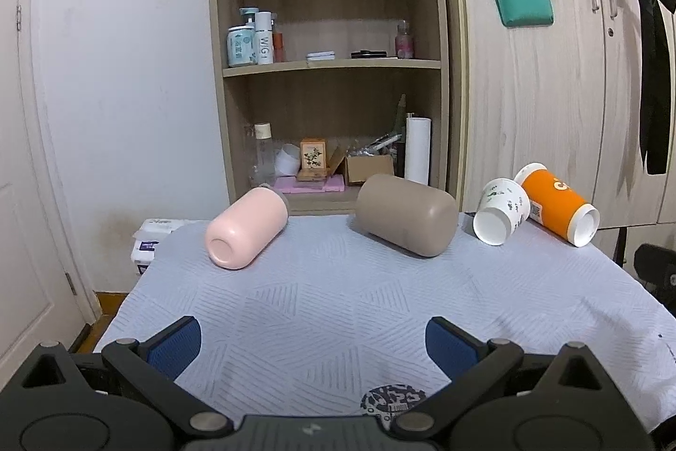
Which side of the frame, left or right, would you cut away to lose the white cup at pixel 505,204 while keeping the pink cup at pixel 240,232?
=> right
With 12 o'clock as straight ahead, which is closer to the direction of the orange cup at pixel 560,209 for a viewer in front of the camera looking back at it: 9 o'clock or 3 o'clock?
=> 9 o'clock
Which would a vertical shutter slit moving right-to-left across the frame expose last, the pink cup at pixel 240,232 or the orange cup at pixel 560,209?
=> the pink cup
